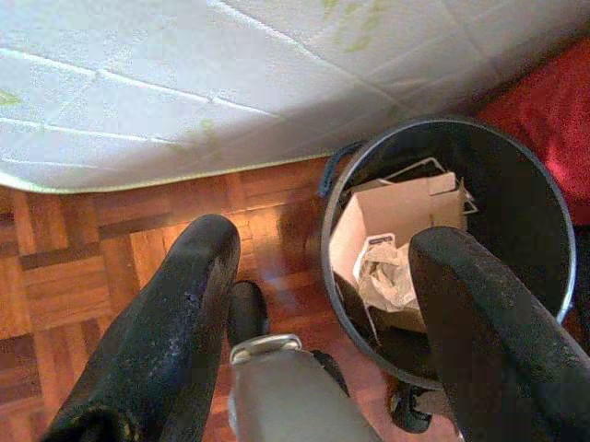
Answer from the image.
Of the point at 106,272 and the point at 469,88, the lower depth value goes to the point at 469,88.
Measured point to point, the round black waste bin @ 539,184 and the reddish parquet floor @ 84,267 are 26.1 inches apart.
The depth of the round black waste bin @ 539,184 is 16.6 inches.
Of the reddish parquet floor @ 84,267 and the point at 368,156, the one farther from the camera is the reddish parquet floor @ 84,267.
